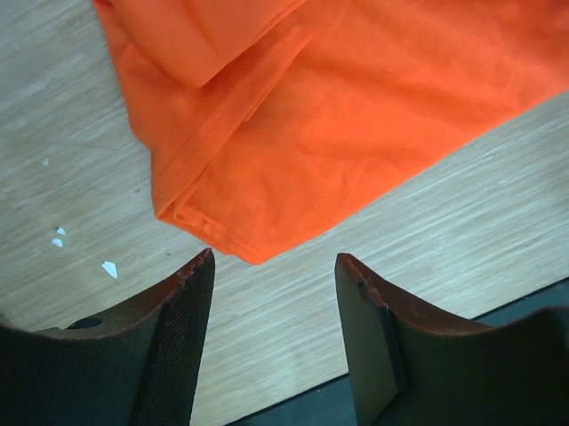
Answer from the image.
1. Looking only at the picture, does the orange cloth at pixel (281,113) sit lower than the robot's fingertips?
No
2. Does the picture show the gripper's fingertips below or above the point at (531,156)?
Below
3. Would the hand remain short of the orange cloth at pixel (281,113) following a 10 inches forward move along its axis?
No
